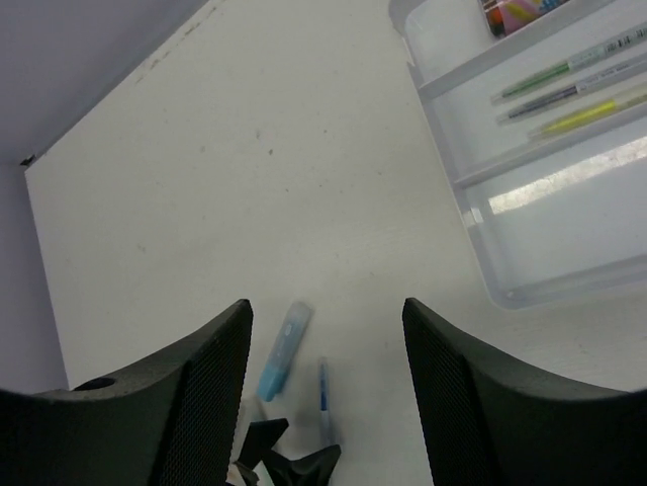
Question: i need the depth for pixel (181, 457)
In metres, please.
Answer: I'd say 0.076 m.

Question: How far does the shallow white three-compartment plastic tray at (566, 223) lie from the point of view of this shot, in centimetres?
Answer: Its depth is about 28.7 cm.

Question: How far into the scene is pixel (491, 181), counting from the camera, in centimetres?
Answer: Maybe 31.2 cm.

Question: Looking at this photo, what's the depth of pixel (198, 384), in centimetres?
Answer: 8.6 cm or so.

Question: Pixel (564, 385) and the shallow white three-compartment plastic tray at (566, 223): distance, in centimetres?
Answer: Estimated: 26.0 cm.

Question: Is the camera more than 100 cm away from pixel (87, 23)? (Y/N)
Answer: N.

